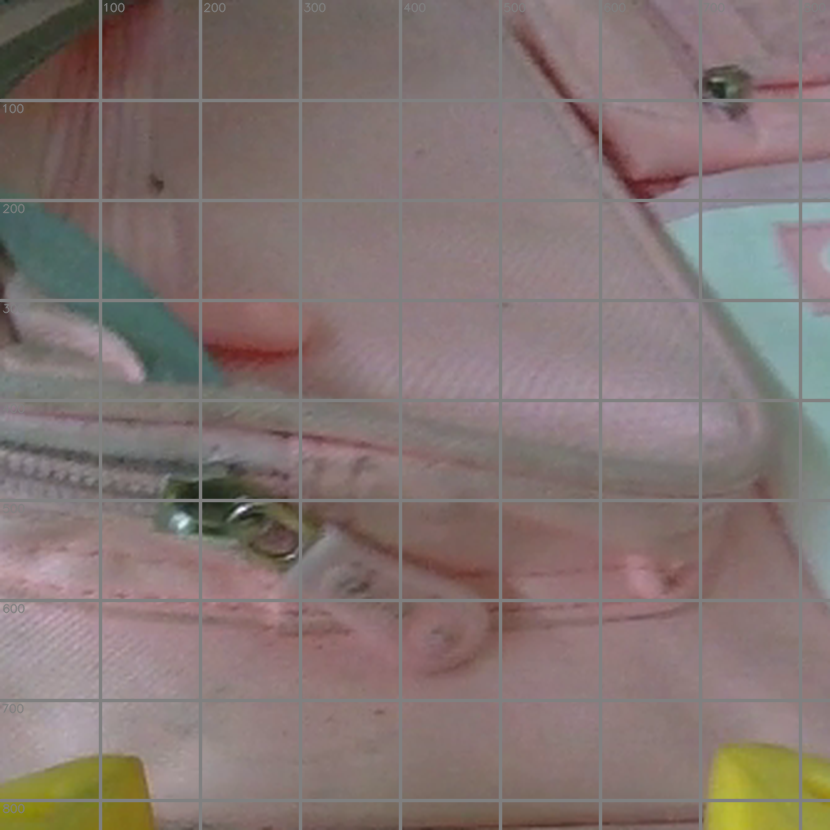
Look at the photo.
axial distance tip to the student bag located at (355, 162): 15 centimetres
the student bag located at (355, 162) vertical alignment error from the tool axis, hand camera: 3 centimetres up
